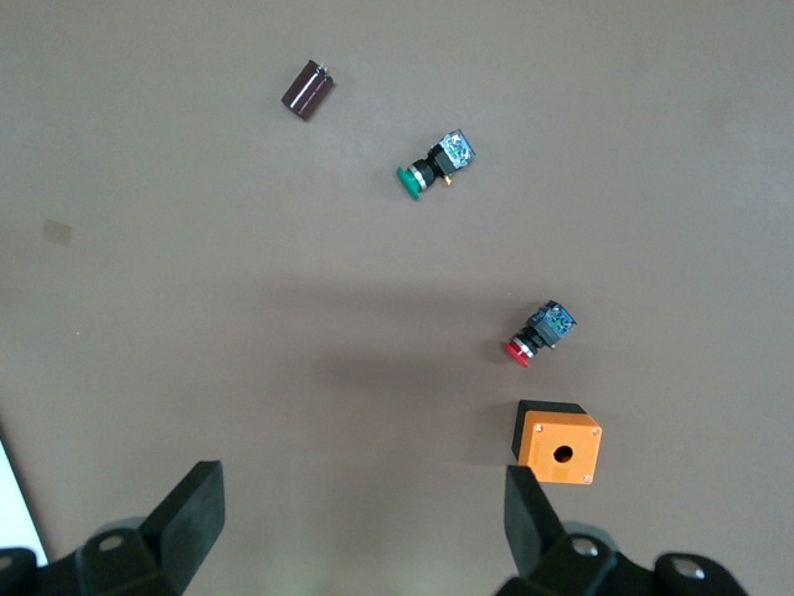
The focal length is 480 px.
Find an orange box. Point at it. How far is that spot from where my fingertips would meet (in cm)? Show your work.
Where the fingertips would meet: at (368, 474), depth ≈ 16.4 cm
Orange box: at (555, 437), depth ≈ 52.5 cm
Ahead = object depth − fingertip depth = 52.5 − 16.4 = 36.1 cm
Right of the fingertips ≈ 18.1 cm
Down from the fingertips ≈ 9.1 cm
Total distance = √(ahead² + right² + down²) = √(36.1² + 18.1² + 9.1²) = 41.4 cm
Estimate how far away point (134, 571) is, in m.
0.099
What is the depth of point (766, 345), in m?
0.572
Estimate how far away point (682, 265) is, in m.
0.549
